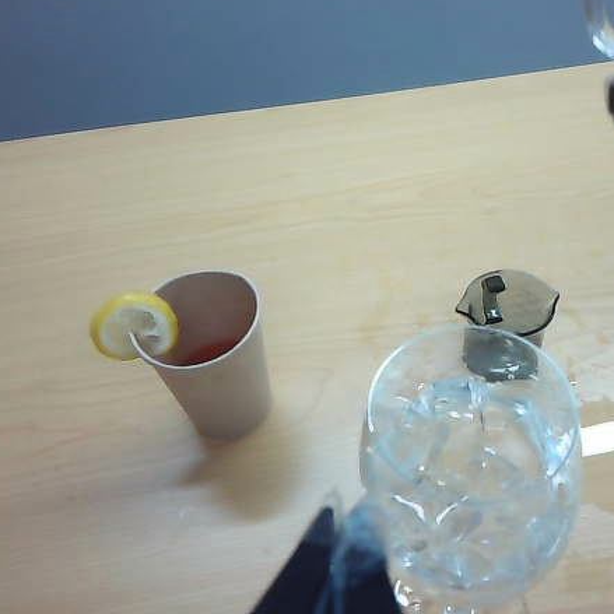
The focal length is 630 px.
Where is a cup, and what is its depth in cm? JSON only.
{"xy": [214, 368], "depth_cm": 35.2}
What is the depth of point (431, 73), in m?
0.728
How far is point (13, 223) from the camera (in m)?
0.586
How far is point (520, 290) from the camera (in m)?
0.439
